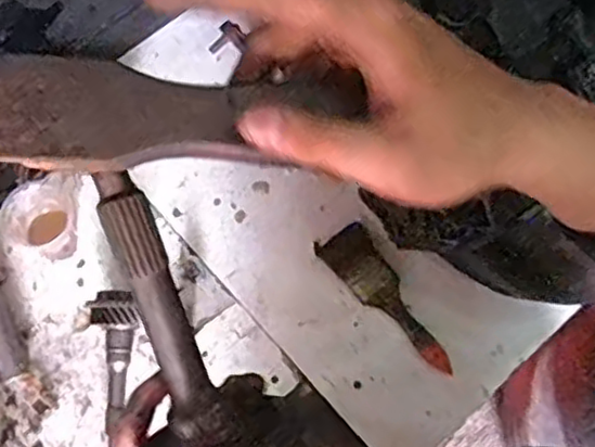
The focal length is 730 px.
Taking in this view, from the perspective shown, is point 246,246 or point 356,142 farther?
point 246,246

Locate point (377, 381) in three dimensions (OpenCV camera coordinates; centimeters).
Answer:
(8.0, 15.8, 73.6)

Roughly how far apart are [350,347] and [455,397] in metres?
0.114

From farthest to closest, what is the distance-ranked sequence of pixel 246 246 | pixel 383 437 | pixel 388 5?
pixel 246 246 → pixel 383 437 → pixel 388 5

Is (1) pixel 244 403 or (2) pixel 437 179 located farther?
(1) pixel 244 403

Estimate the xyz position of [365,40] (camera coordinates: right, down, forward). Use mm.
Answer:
(26, -69, 276)

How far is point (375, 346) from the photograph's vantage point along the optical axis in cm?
74.9

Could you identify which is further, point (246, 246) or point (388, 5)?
point (246, 246)

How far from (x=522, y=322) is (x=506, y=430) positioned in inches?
23.43

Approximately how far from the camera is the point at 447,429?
2.339ft

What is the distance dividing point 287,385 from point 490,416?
2.349ft

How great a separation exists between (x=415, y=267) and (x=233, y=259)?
19.3 centimetres

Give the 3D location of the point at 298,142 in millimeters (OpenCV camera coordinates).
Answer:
(0, -31, 278)

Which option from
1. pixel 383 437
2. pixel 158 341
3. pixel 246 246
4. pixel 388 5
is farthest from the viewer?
pixel 246 246

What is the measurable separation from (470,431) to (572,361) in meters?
0.428

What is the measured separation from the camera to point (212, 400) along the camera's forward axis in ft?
1.058

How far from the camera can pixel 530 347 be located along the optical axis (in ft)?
2.430

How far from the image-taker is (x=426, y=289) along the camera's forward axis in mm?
763

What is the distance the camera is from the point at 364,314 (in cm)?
75.9

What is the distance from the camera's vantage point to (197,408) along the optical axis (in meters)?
0.319

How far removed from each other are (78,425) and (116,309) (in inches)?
5.07

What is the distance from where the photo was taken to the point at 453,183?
288 mm

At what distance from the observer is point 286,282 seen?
772 mm
